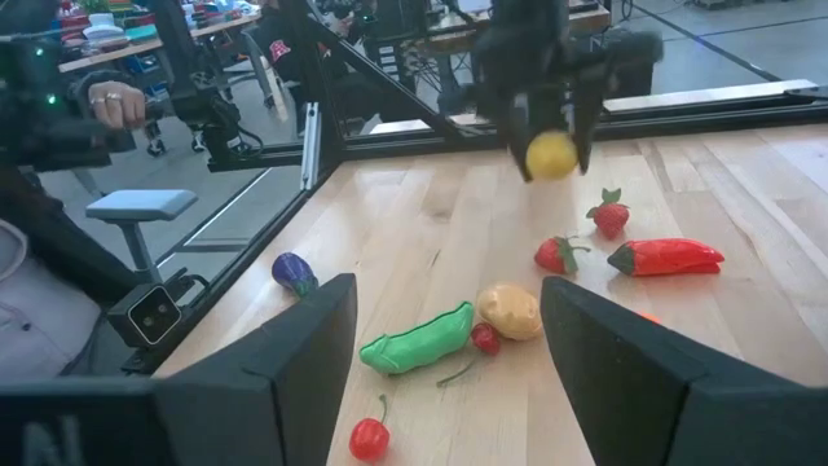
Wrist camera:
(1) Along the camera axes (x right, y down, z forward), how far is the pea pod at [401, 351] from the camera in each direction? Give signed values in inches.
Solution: (-0.3, 3.6, 12.3)
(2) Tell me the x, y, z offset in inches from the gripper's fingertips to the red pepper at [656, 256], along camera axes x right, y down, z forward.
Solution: (7.7, 0.2, 9.5)
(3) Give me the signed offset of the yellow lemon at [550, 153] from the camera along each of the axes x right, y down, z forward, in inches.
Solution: (4.5, -2.5, 13.7)
